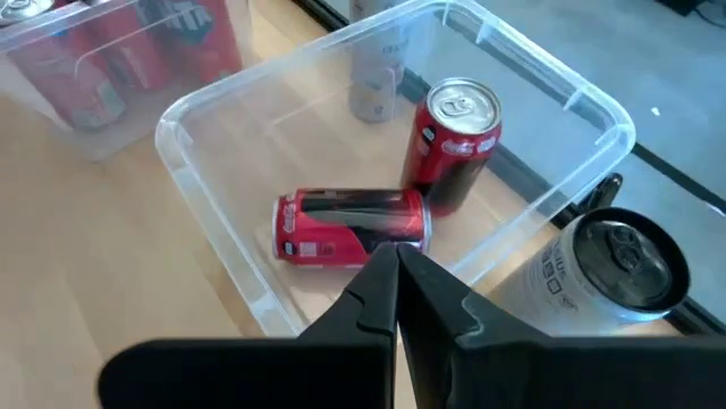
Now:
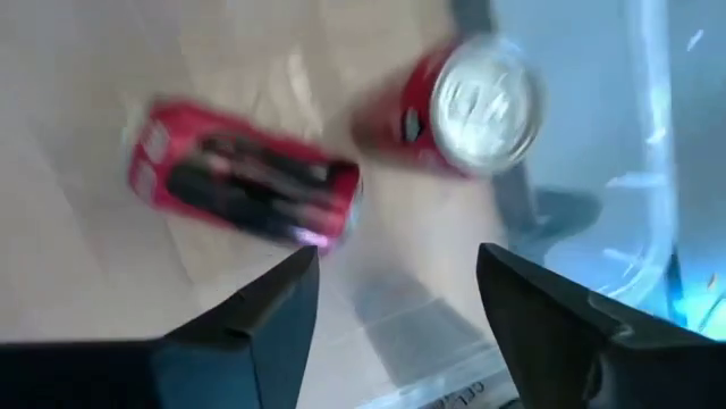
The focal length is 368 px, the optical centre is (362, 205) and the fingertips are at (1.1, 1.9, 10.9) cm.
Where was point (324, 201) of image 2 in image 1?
[405, 214]
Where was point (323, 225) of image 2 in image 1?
[410, 230]
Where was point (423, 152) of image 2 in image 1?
[443, 145]
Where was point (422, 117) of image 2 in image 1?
[431, 126]
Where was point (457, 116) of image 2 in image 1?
[450, 116]
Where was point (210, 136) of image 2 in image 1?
[316, 199]
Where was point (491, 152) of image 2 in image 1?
[482, 126]
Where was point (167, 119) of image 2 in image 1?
[289, 201]
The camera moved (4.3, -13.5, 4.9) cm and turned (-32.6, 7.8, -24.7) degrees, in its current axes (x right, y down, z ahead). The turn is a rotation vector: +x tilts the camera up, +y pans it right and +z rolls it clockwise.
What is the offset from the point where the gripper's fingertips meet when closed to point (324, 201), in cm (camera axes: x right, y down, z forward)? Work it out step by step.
Match in image 1: (405, 214)
Lens distortion: small
Corrected for the turn = (405, 214) rotated by (32.6, -7.8, 24.7) degrees = (399, 0)
Parallax in y = 0 - 201 = -201 px
Pixels from centre = 0 - 205 = -205 px
Depth = (focal length × move down - pixels from centre × move ahead) / parallax = (368 × (-13.5) - (-205) × 4.9) / (-201) = (-4968 - (-1004.5)) / (-201) = -3963.5 / (-201) = 19.7 cm
Right of the camera = (x - centre x) × depth / focal length = (324 - 362) × 19.7 / 368 = -2.0 cm
Down from the camera = (y - centre y) × depth / focal length = (201 - 205) × 19.7 / 368 = -0.2 cm
Offset = (right, down, depth) - fingertips = (-2.0, -0.2, 19.7) - (1.1, 1.9, 10.9) = (-3.1, -2.1, 8.8) cm
If I closed now, would that point be between the fingertips? no
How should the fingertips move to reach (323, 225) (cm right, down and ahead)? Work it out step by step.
Match in image 1: (410, 230)
Lens distortion: small
Corrected for the turn = (410, 230) rotated by (32.6, -7.8, 24.7) degrees = (395, 21)
Parallax in y = 21 - 225 = -204 px
Pixels from centre = 21 - 205 = -184 px
Depth = (focal length × move down - pixels from centre × move ahead) / parallax = (368 × (-13.5) - (-184) × 4.9) / (-204) = (-4968 - (-901.6)) / (-204) = -4066.4 / (-204) = 19.9 cm
Right of the camera = (x - centre x) × depth / focal length = (323 - 362) × 19.9 / 368 = -2.1 cm
Down from the camera = (y - centre y) × depth / focal length = (225 - 205) × 19.9 / 368 = 1.1 cm
Offset = (right, down, depth) - fingertips = (-2.1, 1.1, 19.9) - (1.1, 1.9, 10.9) = (-3.2, -0.8, 9.0) cm
If I closed now, would that point be between the fingertips? no
